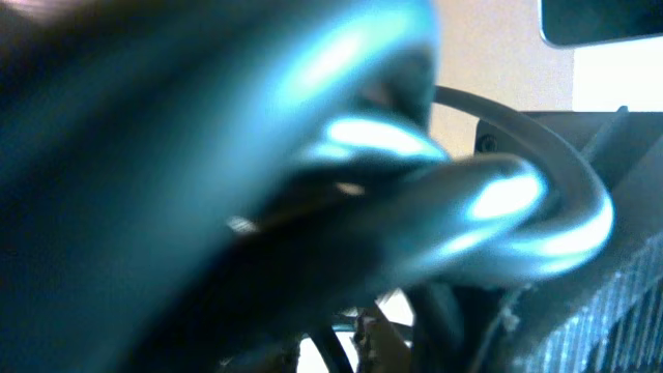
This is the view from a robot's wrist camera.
**Who is nearer to the camera, the point at (x=454, y=254) or the point at (x=523, y=96)? Answer in a sentence.**
The closer one is the point at (x=454, y=254).

**In this picture, how far from the camera is the point at (x=482, y=224)? (in cm) Tell me briefly.**
4.8 cm, roughly.

**How far is it from the point at (x=454, y=254) over to the point at (x=482, y=224)? (in cm) Answer in a sentence.**
The distance is about 0.6 cm.

**What is the depth value of the point at (x=459, y=145)? (in cm) Answer in a sentence.**
I'd say 56.8 cm.

